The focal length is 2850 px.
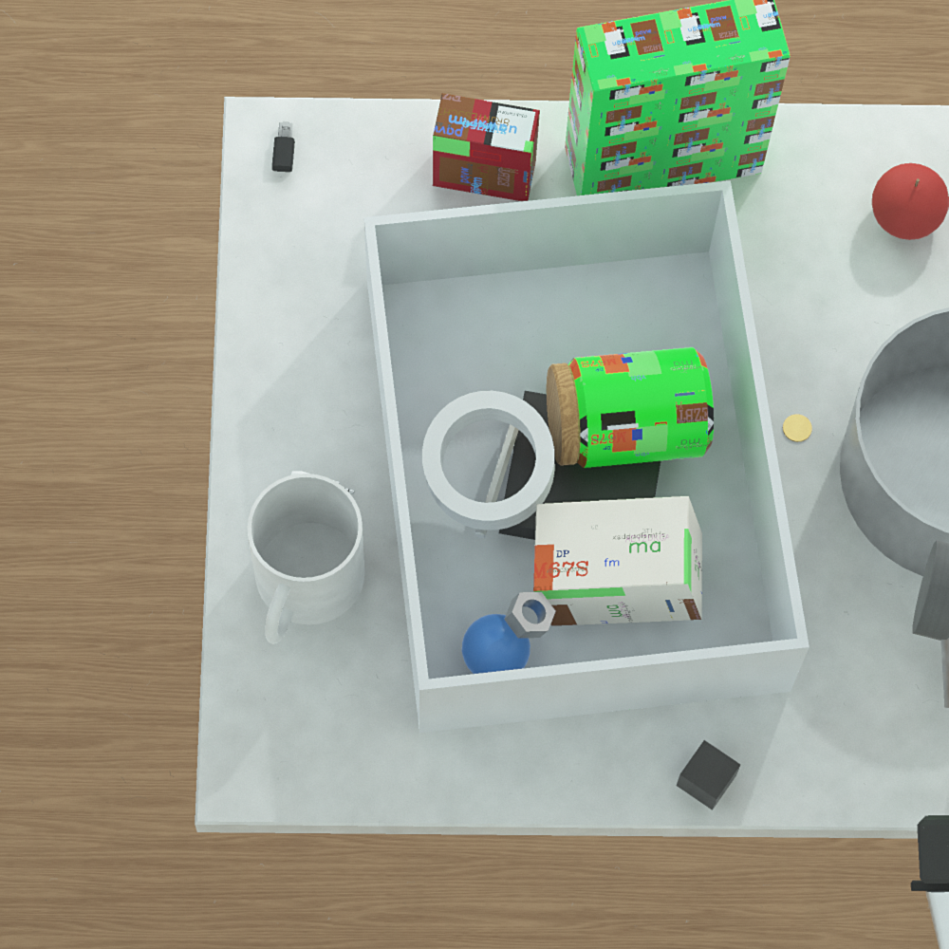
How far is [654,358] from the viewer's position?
2272 millimetres

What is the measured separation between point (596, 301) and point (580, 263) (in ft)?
0.12

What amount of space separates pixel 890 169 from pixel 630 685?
1.700 ft

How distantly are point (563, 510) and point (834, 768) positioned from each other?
0.30 meters

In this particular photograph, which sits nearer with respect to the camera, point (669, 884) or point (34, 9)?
point (669, 884)

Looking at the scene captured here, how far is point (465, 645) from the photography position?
225.5 centimetres

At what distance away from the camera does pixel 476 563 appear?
2.32 m

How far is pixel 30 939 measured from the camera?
3092mm

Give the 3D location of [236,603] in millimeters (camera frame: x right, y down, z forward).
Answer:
(-193, 104, 2309)

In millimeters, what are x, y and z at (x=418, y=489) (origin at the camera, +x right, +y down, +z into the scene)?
(-46, 12, 2343)

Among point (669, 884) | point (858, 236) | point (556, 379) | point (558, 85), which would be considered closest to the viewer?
point (556, 379)

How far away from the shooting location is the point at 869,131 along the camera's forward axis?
2471 millimetres

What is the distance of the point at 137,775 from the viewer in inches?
124.36

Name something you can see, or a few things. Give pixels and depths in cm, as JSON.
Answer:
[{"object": "pencil", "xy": [500, 471], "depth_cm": 231.0}, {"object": "box", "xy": [675, 97], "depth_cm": 228.6}]

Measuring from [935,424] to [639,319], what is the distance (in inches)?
10.33

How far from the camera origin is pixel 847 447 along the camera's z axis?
2303mm

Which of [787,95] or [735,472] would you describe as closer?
[735,472]

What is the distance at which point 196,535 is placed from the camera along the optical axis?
3.26 metres
